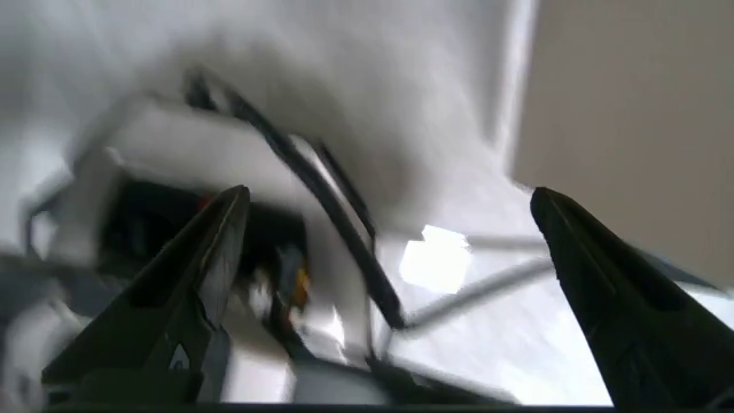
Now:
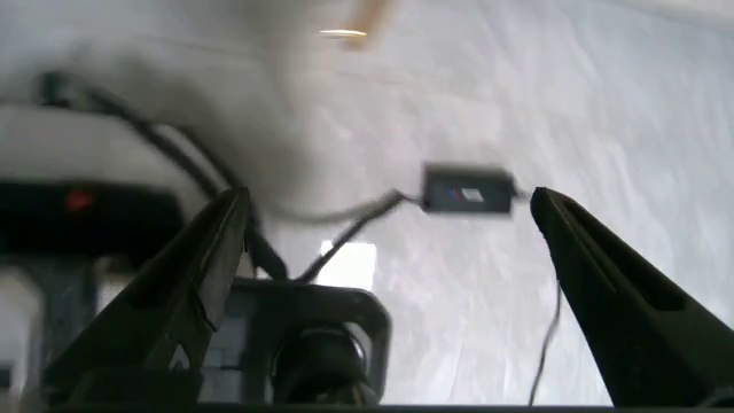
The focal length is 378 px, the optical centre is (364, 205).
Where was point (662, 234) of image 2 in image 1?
out of view
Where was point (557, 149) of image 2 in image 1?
out of view
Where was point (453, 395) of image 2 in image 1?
out of view
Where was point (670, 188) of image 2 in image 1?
out of view
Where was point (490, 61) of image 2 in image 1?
out of view
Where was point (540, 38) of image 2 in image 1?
out of view
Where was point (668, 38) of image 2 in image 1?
out of view
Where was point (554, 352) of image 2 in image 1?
out of view
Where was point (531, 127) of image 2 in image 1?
out of view
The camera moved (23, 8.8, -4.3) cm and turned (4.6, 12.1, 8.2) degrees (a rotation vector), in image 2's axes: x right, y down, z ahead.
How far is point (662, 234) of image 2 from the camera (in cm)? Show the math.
Match in image 1: out of view, so can't triangulate
Depth ≈ 104.4 cm
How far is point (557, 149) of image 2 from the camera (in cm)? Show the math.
Match in image 1: out of view, so can't triangulate
Depth ≈ 93.9 cm
